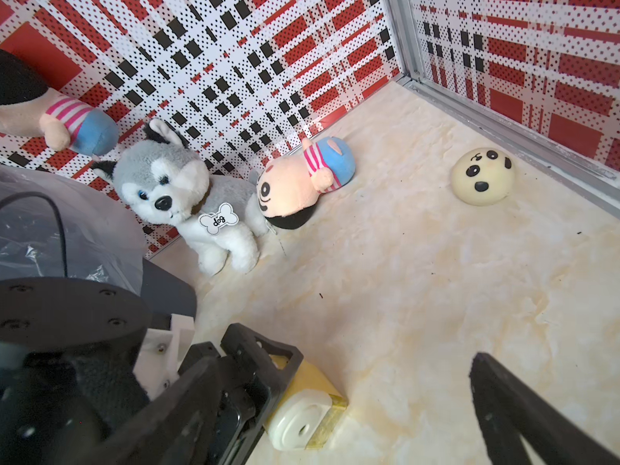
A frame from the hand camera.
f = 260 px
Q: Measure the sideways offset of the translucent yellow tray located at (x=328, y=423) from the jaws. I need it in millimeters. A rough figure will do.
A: left: 14mm
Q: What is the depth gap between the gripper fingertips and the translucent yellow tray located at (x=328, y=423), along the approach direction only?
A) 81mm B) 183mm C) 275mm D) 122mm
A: A
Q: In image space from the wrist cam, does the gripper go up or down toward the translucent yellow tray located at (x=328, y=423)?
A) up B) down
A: B
